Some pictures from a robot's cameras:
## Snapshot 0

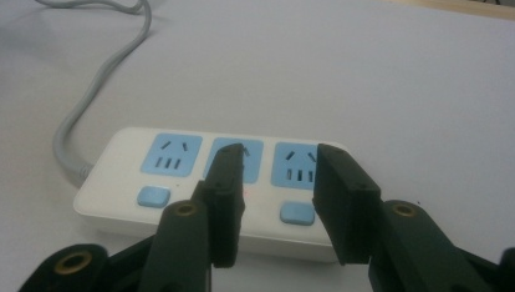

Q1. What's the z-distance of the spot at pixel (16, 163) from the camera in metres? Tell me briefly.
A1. 0.217 m from the camera.

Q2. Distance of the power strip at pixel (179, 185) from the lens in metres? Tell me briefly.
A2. 0.161 m.

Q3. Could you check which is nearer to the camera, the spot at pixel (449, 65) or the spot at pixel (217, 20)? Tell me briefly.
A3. The spot at pixel (449, 65).

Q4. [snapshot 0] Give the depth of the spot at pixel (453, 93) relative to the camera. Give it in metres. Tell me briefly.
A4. Around 0.245 m.

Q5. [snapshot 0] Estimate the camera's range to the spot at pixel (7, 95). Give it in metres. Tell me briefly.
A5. 0.275 m, roughly.

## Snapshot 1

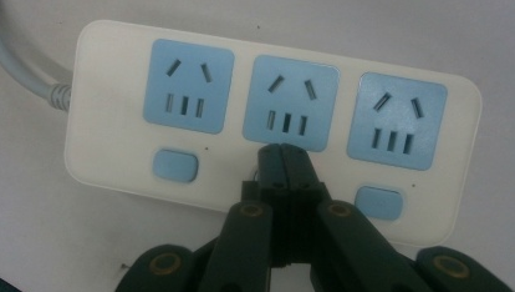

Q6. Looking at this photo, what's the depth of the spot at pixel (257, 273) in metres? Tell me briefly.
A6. Depth: 0.051 m.

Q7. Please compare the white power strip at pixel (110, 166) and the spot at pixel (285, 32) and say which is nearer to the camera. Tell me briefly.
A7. The white power strip at pixel (110, 166) is nearer.

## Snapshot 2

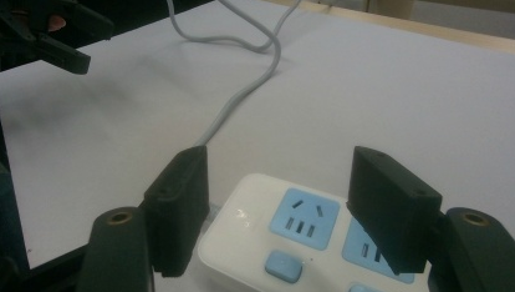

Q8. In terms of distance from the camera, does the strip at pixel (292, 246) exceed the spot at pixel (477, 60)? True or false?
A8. false

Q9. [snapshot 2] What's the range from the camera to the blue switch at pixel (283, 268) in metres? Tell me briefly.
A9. About 0.135 m from the camera.

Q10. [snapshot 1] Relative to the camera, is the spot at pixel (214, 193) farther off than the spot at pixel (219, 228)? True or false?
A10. false

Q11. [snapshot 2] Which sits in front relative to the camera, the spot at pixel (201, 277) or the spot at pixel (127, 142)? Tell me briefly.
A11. The spot at pixel (201, 277), I think.

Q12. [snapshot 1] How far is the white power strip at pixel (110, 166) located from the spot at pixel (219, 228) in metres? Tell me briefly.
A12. It comes to 0.062 m.

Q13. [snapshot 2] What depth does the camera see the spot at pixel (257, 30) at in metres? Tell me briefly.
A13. That's 0.464 m.

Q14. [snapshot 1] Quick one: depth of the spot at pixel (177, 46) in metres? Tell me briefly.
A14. Looks like 0.108 m.

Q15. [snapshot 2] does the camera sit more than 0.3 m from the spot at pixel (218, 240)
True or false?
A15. false

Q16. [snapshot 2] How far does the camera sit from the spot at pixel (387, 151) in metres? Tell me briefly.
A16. Around 0.229 m.

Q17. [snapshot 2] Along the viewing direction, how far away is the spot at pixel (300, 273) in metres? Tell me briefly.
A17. Roughly 0.133 m from the viewpoint.

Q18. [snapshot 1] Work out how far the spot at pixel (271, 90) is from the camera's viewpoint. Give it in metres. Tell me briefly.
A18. 0.107 m.

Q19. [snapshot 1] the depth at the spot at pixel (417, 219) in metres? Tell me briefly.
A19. 0.107 m or so.

